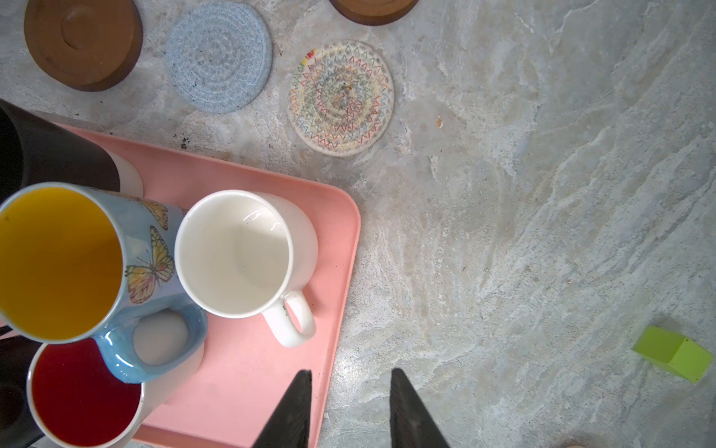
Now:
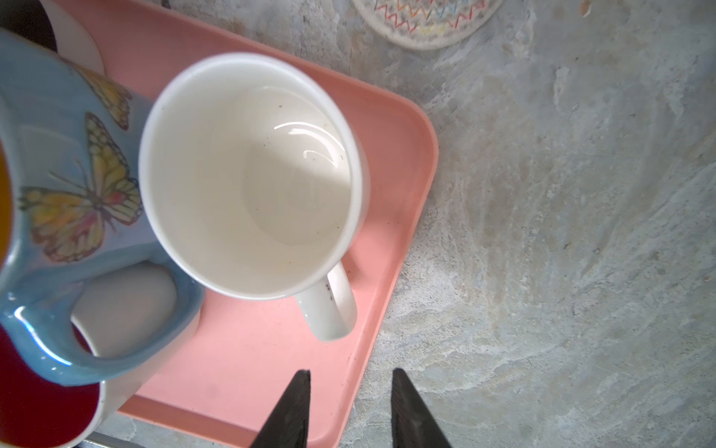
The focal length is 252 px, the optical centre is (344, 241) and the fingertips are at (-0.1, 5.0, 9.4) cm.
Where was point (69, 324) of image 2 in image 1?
[132, 342]
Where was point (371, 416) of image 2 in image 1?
[343, 424]
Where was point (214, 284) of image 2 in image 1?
[216, 311]
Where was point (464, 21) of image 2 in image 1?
[365, 139]
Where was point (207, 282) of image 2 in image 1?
[212, 310]
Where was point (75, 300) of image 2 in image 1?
[134, 329]
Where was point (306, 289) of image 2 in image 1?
[271, 307]
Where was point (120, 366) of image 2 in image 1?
[156, 371]
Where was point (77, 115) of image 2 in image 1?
[146, 228]
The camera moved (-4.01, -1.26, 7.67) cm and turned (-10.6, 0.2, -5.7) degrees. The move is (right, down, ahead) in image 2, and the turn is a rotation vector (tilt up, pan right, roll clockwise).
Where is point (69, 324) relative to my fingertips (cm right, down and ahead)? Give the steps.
In image 1: (132, 342)
Lens distortion: small
With the camera's turn undone = (132, 342) rotated by (10.6, -0.2, 5.7) degrees = (134, 271)
Shift in x = 134 - 69 = 65 px
Pixels from centre = 134 - 344 = -210 px
Depth = (focal length × move right - pixels from centre × move ahead) / shift = (252 × (-4.01) - (-210) × 7.67) / 65 = (-1010.52 - (-1610.7)) / 65 = 600.18 / 65 = 9.2 cm
Right of the camera ≈ -10.1 cm
Down from the camera ≈ 2.8 cm
From the fingertips = (right, down, depth) - fingertips = (-10.1, 2.8, 9.2) - (-0.1, 5.0, 9.4) = (-10.0, -2.2, -0.2) cm
Between the fingers? no
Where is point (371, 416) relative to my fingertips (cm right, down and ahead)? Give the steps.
In image 1: (343, 424)
Lens distortion: small
With the camera's turn undone = (343, 424) rotated by (10.6, -0.2, 5.7) degrees = (328, 360)
Shift in y = 360 - 416 = -56 px
Pixels from centre = 360 - 241 = 119 px
Depth = (focal length × move down - pixels from centre × move ahead) / shift = (252 × (-1.26) - 119 × 7.67) / (-56) = (-317.52 - 912.73) / (-56) = -1230.25 / (-56) = 22.0 cm
Right of the camera ≈ 2.4 cm
Down from the camera ≈ 14.2 cm
From the fingertips = (right, down, depth) - fingertips = (2.4, 14.2, 22.0) - (-0.1, 5.0, 9.4) = (2.5, 9.2, 12.6) cm
Between the fingers? no
